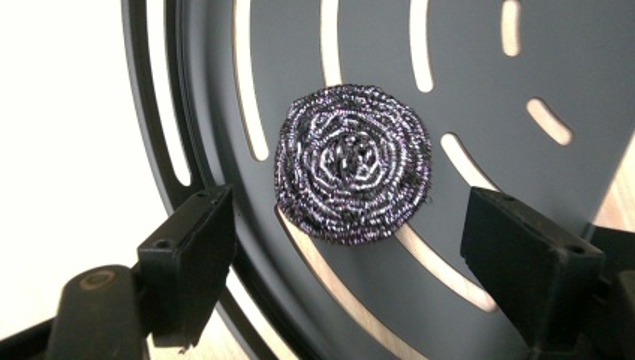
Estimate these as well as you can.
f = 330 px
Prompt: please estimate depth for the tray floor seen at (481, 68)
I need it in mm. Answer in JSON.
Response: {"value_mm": 147}

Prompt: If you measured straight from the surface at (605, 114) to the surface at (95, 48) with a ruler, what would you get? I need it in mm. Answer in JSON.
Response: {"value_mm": 239}

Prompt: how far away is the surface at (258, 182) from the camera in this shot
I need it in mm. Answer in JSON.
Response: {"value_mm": 153}

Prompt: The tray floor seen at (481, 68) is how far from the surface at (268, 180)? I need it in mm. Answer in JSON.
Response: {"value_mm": 110}

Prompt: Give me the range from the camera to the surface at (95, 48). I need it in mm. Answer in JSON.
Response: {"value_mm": 156}

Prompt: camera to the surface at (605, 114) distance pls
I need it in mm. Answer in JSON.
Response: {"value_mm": 145}

